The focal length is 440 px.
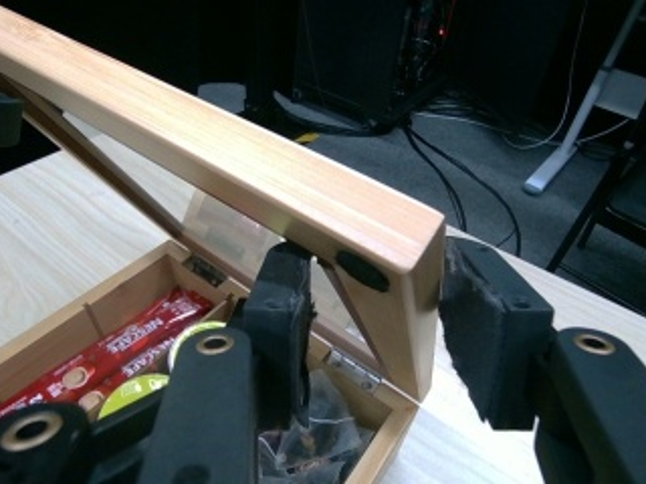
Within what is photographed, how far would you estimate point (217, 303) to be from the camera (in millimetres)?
337

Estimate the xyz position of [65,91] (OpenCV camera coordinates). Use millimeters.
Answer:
(-73, -43, 126)

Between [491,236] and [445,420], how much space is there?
123.3cm

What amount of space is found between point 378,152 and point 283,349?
178.0cm

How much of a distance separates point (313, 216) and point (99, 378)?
265mm

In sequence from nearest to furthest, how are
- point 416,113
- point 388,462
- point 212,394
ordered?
point 212,394 < point 388,462 < point 416,113

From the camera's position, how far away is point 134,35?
1293 mm

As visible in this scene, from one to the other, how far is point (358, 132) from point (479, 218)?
644 millimetres

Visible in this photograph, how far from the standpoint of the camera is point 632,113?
1637 mm

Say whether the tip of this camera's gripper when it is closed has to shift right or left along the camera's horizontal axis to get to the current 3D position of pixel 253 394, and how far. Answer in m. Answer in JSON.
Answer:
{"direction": "left", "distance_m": 0.022}

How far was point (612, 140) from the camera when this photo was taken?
1.91 meters

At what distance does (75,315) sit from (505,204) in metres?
1.56

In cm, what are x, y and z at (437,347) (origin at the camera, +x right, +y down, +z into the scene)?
(10.1, 9.3, 38.4)

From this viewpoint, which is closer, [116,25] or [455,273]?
[455,273]

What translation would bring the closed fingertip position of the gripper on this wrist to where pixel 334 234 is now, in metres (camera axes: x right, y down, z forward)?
(-0.011, -0.008, -0.030)

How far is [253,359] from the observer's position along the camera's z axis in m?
0.07

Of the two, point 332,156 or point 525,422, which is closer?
point 525,422

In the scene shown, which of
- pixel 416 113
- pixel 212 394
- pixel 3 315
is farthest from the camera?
pixel 416 113

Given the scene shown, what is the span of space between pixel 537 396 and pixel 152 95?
11.6 centimetres

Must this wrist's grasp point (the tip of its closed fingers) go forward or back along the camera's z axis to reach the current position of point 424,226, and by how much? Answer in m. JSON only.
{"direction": "back", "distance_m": 0.030}

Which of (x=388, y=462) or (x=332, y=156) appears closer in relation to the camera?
(x=388, y=462)

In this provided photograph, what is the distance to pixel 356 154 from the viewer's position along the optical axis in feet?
5.79

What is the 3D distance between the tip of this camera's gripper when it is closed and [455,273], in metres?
0.03

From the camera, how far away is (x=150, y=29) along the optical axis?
1328 mm

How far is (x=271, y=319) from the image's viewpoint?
0.07 meters

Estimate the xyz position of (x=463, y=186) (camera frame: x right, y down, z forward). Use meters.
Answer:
(0.537, -0.213, 1.660)

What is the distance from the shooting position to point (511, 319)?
0.07 metres
